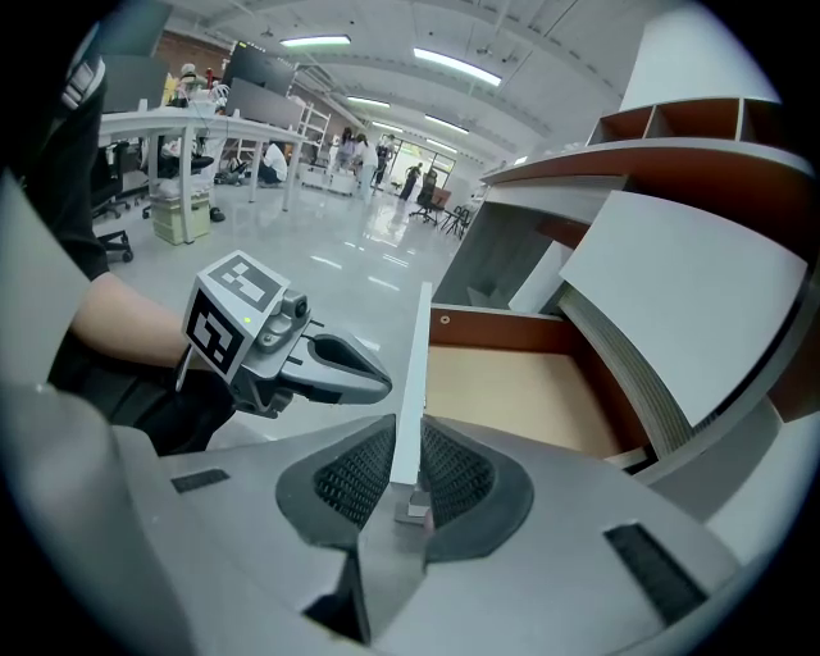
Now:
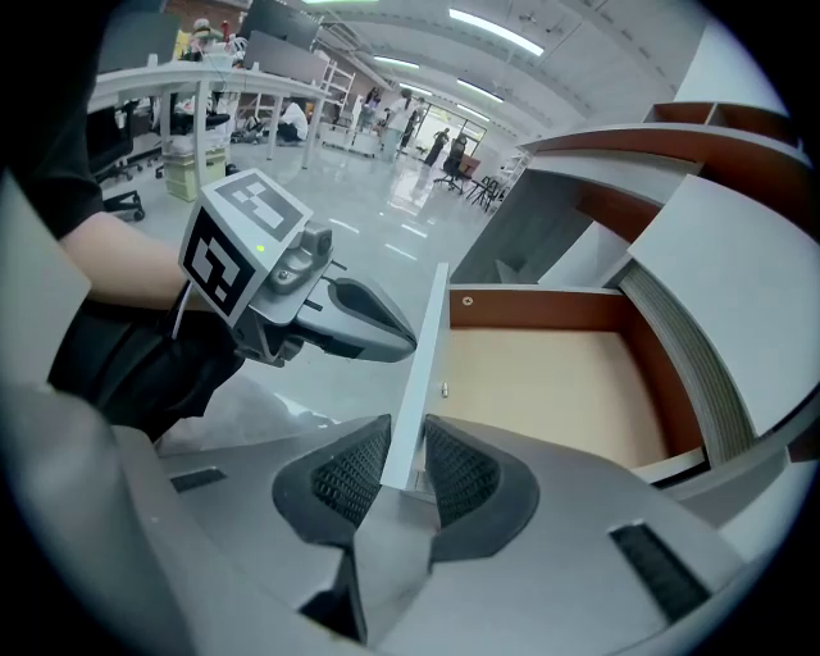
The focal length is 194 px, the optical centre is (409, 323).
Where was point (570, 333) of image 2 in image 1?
[516, 355]
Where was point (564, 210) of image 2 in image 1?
[524, 234]
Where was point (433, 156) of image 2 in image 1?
[408, 191]
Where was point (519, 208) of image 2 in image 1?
[482, 238]
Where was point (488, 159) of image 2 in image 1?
[459, 189]
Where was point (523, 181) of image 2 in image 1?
[482, 213]
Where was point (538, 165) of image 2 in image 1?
[494, 198]
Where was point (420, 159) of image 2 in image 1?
[396, 194]
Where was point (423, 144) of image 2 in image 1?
[397, 179]
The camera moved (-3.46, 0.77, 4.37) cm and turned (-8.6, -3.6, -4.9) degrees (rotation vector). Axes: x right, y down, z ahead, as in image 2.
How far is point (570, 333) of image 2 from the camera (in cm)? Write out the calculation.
In image 1: (516, 355)
Lens distortion: too large to triangulate
Estimated depth ~ 19.2 cm
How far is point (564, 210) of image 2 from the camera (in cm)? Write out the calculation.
In image 1: (524, 234)
Lens distortion: too large to triangulate
Estimated depth ~ 55.2 cm
